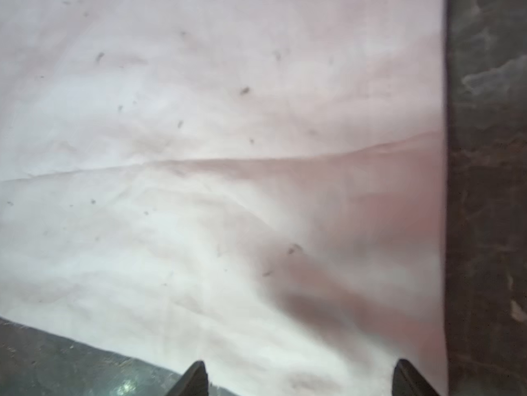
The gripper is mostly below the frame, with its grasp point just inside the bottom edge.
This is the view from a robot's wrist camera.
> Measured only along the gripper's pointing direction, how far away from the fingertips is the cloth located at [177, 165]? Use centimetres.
around 6.8 centimetres
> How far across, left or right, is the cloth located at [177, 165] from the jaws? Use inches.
2.2 inches to the left
